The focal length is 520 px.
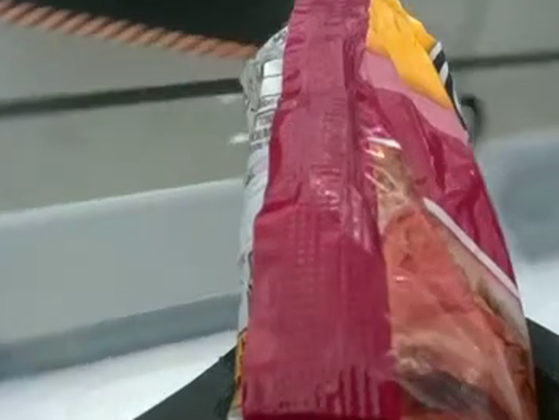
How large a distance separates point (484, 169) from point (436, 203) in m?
0.244

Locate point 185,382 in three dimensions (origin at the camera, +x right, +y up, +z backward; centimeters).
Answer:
(-6.2, -11.7, -36.0)

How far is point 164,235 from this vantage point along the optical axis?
26.0 centimetres

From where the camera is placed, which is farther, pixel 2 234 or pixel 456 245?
pixel 2 234

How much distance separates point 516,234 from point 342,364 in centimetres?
37.9

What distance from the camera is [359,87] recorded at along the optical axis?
0.294 feet

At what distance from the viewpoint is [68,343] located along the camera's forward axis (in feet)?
1.093

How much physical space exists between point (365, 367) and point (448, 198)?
0.032 meters

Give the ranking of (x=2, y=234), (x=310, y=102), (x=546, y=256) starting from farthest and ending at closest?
(x=546, y=256) > (x=2, y=234) > (x=310, y=102)

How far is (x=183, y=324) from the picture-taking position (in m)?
0.350

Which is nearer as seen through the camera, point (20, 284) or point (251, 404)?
point (251, 404)

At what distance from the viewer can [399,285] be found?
66 millimetres

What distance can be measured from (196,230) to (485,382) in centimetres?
21.4

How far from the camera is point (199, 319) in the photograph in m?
0.352

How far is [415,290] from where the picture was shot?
6.6 centimetres

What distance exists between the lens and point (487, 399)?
0.196ft

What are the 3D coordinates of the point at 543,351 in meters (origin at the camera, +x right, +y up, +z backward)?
(0.039, -0.021, -0.071)

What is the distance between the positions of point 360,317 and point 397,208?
0.019 m

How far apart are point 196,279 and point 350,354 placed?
0.822ft

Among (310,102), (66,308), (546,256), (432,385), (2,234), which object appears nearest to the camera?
(432,385)

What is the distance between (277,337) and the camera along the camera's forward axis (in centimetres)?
6.3

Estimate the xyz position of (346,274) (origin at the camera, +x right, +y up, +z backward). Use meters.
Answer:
(0.009, -0.008, -0.066)

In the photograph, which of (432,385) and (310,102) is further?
(310,102)
